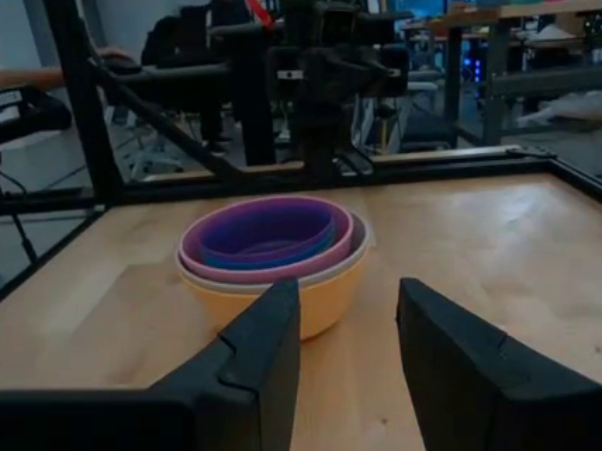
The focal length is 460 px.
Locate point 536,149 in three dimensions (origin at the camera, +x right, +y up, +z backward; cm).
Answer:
(40.8, 13.2, -78.8)

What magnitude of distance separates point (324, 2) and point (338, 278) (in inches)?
15.28

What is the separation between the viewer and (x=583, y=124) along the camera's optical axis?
292.1 centimetres

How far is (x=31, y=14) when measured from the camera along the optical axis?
4847 mm

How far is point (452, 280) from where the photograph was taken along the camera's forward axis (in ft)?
1.464

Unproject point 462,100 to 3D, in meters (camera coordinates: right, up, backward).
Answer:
(1.163, 0.906, -3.289)

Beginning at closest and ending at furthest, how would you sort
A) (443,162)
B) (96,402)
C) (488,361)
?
(96,402) → (488,361) → (443,162)

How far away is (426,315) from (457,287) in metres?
0.377

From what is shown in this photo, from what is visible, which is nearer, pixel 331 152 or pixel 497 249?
pixel 497 249

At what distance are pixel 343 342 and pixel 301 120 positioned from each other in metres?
0.414

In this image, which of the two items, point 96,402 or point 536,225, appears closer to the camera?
point 96,402

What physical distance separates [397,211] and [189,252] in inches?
12.97

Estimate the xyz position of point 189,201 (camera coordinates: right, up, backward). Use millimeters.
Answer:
(-184, 39, -748)

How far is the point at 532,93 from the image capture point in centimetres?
243.5

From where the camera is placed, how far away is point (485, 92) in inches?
98.67

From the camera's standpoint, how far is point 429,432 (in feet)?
0.270

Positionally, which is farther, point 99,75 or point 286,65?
point 99,75

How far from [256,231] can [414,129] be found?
2400 mm

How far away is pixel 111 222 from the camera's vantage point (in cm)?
69.1

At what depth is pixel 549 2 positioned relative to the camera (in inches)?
87.66

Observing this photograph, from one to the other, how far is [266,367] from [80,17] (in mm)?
739

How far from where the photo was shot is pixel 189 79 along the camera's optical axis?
109.4cm

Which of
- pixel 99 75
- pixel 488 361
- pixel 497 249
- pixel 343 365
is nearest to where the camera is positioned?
pixel 488 361
